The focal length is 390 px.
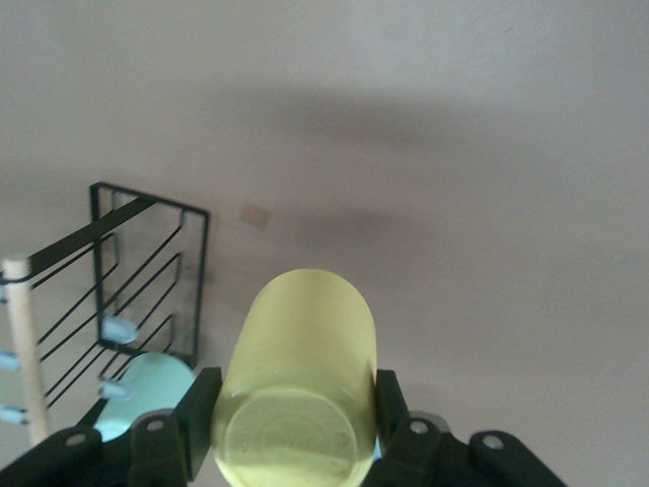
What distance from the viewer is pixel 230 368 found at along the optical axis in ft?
0.48

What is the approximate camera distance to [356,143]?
36.0cm

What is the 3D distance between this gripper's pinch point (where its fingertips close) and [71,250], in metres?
0.24

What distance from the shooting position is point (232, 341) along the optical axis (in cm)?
48.1

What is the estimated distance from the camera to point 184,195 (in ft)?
1.34

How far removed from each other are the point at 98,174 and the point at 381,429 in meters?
0.41

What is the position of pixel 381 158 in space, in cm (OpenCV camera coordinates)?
(5.0, -8.0, 36.2)

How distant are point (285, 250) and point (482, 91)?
238 mm

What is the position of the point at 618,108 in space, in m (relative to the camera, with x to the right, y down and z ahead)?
(0.236, -0.111, 0.315)

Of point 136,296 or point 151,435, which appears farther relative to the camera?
point 136,296

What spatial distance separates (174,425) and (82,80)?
0.39m

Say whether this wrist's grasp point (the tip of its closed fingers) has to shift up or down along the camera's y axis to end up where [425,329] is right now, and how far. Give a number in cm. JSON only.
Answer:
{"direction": "down", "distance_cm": 3.3}

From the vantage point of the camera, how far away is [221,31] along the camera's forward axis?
13.33 inches

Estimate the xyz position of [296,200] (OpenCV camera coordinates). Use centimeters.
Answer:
(-3.0, -4.5, 39.2)

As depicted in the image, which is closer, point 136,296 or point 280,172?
point 280,172

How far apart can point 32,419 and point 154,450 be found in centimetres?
29.8

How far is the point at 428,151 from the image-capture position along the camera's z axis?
353 mm

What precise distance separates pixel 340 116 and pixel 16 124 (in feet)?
1.12

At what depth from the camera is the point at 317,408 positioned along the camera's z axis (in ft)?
0.42

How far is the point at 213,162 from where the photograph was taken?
390 mm

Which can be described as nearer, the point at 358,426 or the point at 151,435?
the point at 151,435

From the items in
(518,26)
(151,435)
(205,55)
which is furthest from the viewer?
(205,55)

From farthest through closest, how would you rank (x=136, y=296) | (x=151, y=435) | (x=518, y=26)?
(x=136, y=296)
(x=518, y=26)
(x=151, y=435)

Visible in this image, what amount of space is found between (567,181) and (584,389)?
0.798ft

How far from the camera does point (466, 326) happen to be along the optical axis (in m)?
0.42

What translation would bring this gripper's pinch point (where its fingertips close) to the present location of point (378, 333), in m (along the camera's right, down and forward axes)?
(0.069, 0.040, 0.279)

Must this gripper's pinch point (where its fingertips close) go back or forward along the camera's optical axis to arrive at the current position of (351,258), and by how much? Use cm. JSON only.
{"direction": "forward", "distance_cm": 24.5}
